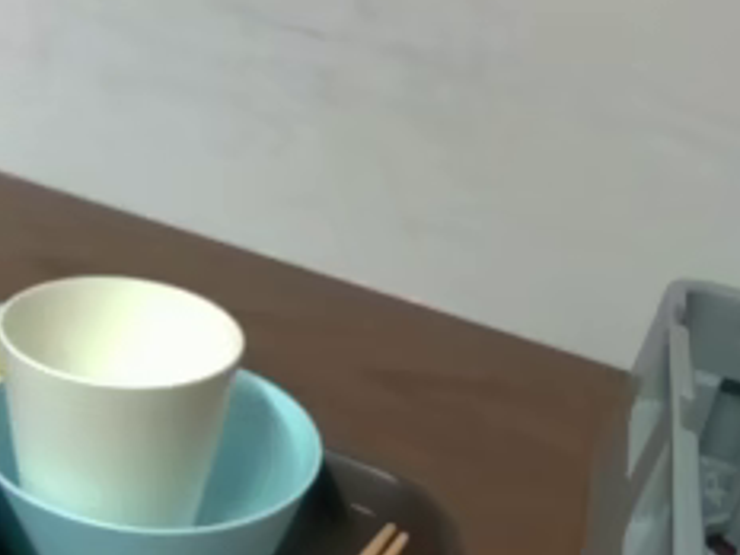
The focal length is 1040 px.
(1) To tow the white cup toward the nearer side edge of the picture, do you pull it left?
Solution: Yes
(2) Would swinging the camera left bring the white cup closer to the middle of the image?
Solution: Yes
